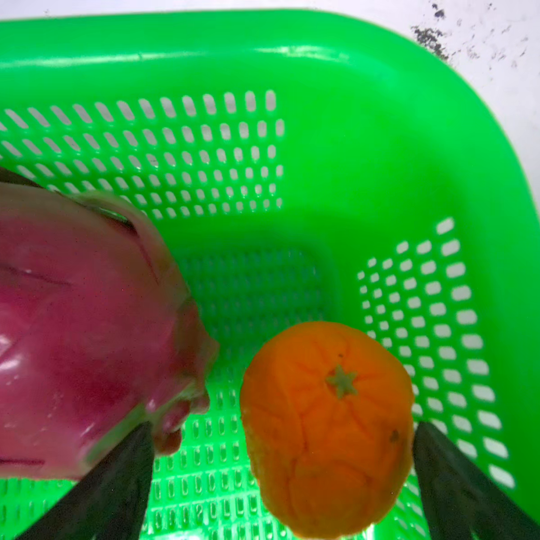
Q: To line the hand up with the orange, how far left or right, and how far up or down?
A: right by 1.3 cm / up by 0.8 cm
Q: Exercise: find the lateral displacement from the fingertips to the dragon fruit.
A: left by 6.7 cm
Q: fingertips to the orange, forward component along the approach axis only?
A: 1.0 cm
